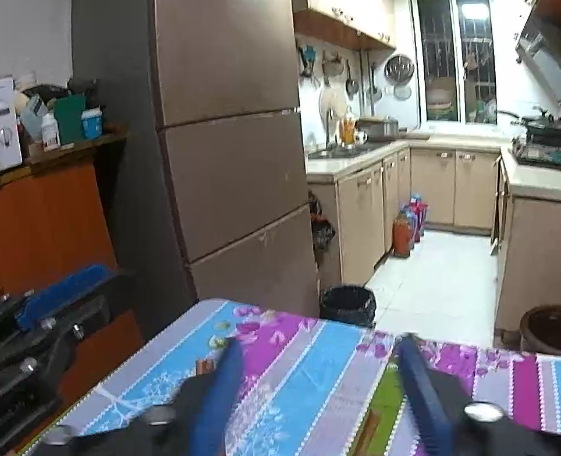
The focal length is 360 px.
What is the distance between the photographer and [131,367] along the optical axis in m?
0.564

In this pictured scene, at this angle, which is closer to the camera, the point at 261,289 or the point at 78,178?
the point at 78,178

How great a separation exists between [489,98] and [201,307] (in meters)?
3.210

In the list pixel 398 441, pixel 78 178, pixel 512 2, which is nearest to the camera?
pixel 398 441

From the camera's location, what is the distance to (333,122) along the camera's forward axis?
108.29 inches

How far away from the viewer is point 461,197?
266.6 centimetres

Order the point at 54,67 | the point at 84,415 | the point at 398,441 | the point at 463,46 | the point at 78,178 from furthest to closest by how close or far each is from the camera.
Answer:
the point at 463,46
the point at 54,67
the point at 78,178
the point at 84,415
the point at 398,441

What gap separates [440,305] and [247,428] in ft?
5.726

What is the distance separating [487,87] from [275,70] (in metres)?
2.651

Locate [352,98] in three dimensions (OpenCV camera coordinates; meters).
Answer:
(0.624, -1.179, 3.028)

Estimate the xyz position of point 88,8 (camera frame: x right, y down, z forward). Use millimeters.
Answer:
(-669, -751, 914)

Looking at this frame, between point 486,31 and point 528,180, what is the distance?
2.213 metres

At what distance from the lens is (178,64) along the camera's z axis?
0.785 m

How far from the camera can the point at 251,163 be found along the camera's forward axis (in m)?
1.038

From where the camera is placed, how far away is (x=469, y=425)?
0.219 ft

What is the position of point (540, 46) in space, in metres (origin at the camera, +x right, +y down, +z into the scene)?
(1.529, -1.173, 1.541)

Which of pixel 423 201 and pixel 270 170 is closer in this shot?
pixel 270 170

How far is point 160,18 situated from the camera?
0.716 metres

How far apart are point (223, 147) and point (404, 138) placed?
2369mm

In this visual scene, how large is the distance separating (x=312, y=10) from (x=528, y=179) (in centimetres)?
137.2

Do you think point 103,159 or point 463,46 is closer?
point 103,159

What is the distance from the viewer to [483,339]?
1504 millimetres

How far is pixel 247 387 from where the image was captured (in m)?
0.495
